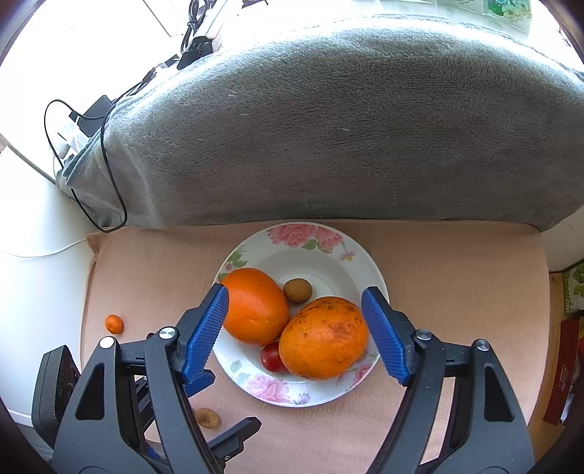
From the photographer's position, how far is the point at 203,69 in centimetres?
9.9

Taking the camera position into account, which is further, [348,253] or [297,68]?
[348,253]

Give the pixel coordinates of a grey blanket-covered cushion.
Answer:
(329, 128)

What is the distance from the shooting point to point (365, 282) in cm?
18.6

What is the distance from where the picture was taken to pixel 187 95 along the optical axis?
105 mm

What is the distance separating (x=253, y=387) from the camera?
0.568ft

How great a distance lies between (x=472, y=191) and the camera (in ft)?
0.440

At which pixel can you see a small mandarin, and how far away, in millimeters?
[114,323], 276 millimeters

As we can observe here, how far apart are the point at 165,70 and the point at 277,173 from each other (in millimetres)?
234

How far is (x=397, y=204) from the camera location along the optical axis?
7.04 inches

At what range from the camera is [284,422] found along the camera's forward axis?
0.168 metres

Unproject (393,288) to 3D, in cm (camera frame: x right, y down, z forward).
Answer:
(9.4, 5.5, 19.3)

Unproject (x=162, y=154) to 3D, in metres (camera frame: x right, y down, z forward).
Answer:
(-0.098, -0.056, 0.141)

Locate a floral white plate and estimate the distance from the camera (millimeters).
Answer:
(329, 248), 212 millimeters

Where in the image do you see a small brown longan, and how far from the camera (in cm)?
[298,290], 20.0 cm

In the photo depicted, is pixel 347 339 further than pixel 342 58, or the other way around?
pixel 347 339

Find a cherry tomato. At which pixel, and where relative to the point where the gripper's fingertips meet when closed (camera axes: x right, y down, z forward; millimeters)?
(272, 358), offset (-20, 78, 46)

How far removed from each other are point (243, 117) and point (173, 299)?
27.0 centimetres

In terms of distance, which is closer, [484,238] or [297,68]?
[297,68]

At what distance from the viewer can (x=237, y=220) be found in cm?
25.5

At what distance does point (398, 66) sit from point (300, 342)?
0.550 feet

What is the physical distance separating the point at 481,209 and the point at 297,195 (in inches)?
6.81
